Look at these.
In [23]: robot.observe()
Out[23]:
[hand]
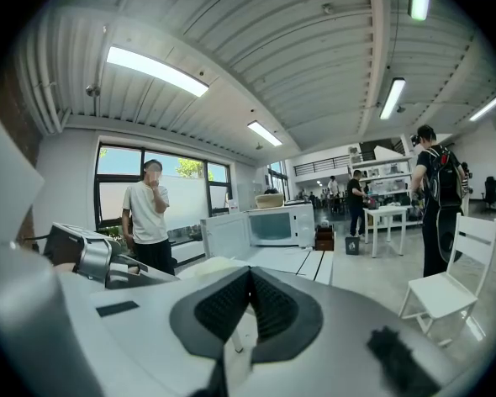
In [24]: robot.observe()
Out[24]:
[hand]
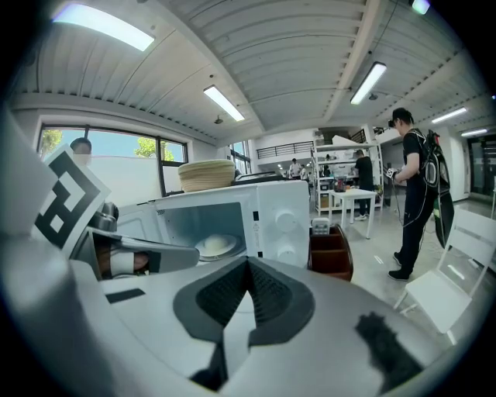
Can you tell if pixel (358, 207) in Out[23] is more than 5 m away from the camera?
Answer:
No
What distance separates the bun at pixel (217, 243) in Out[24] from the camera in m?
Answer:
About 0.38 m.
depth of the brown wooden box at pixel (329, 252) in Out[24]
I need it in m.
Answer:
Estimated at 0.23 m.
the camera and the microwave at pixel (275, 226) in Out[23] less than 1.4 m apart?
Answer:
Yes
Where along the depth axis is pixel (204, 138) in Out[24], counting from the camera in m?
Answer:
Pixel (204, 138) in Out[24] sits about 3.41 m away.
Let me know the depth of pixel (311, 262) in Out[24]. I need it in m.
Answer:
I'd estimate 0.22 m.
